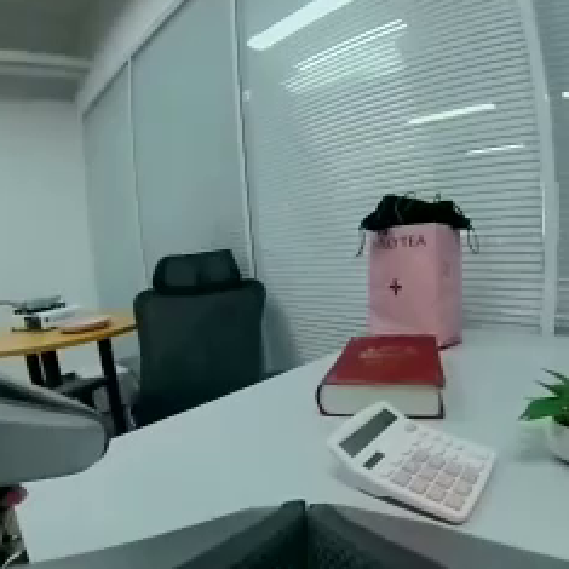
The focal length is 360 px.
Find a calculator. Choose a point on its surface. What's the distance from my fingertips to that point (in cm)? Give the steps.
Where the fingertips would meet: pixel (281, 494), depth ≈ 10.7 cm
Calculator: pixel (415, 463), depth ≈ 34.3 cm
Forward = object depth − fingertip depth = 34.3 − 10.7 = 23.6 cm
Right of the fingertips ≈ 11.7 cm
Down from the fingertips ≈ 8.8 cm
Distance = √(forward² + right² + down²) = √(23.6² + 11.7² + 8.8²) = 27.8 cm
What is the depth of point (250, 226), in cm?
151.6
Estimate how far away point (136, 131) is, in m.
2.090
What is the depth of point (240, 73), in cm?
139.3
